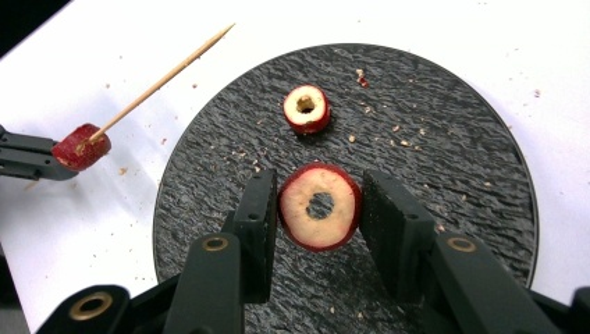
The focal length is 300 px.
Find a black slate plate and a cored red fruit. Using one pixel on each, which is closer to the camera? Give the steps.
Black slate plate: at (459, 166), depth: about 16.0 cm
Cored red fruit: at (320, 233), depth: about 9.8 cm
Compare the depths: 9.8 < 16.0
Closer to the camera: cored red fruit
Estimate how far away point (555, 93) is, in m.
0.18
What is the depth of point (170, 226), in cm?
19.0
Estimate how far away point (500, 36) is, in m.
0.20
